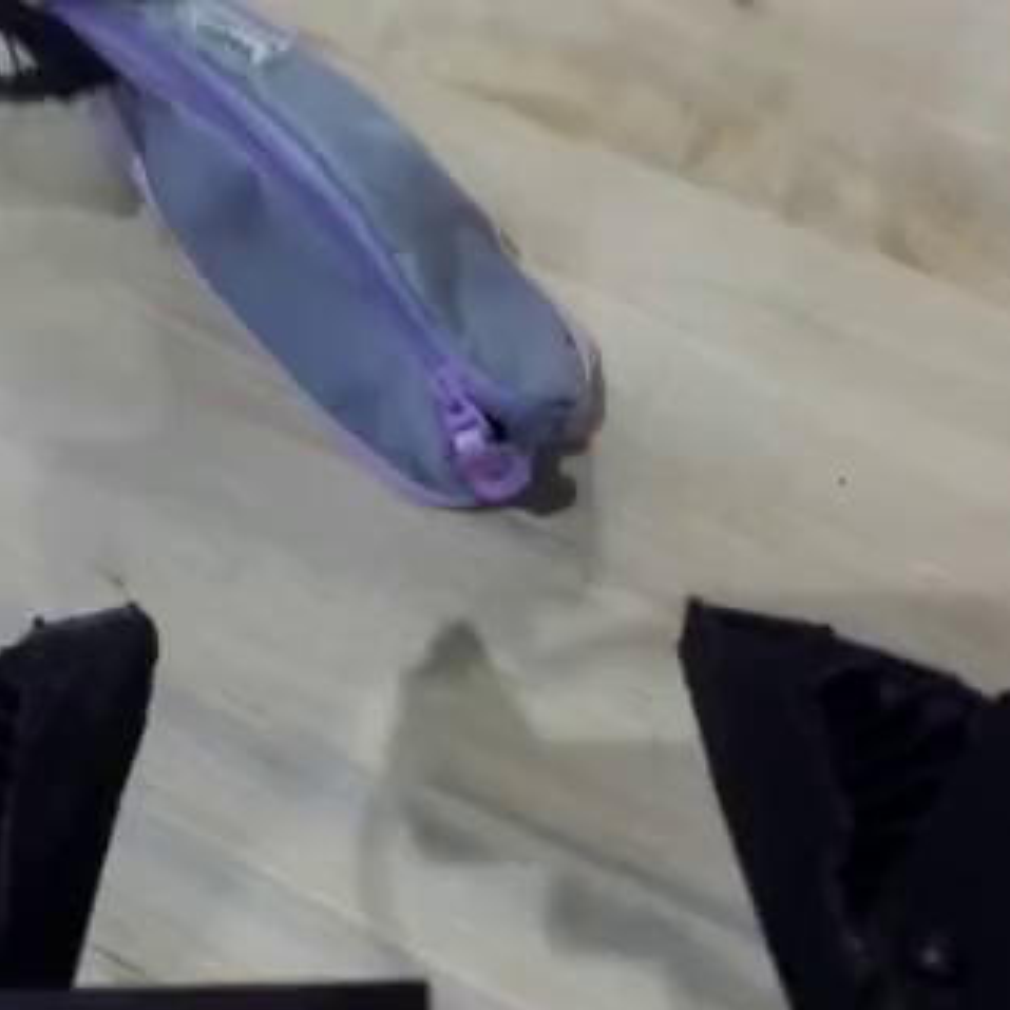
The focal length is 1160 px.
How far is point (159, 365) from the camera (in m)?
0.426
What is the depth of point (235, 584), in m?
0.417
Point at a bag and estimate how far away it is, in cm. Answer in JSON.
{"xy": [330, 232], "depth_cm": 31.9}
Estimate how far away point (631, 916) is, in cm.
38.9
